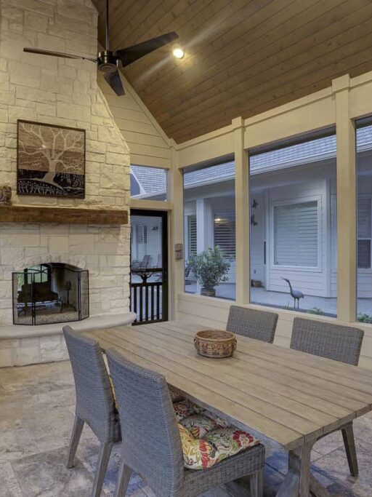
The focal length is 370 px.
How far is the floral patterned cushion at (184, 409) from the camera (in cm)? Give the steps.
Edges: (176, 418), (200, 408)
Physical size ~ 14.6 cm
Size in pixels = sqrt((200 - 176)**2 + (418 - 408)**2) = 26 px
Distance from the camera = focal length * physical size / size in pixels = 370 * 14.6 / 26 = 207.8 cm
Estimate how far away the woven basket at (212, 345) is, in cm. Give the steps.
Edges: (193, 343), (236, 343)
Physical size ~ 25.9 cm
Size in pixels = 236 - 193 = 43 px
Distance from the camera = focal length * physical size / size in pixels = 370 * 25.9 / 43 = 222.9 cm
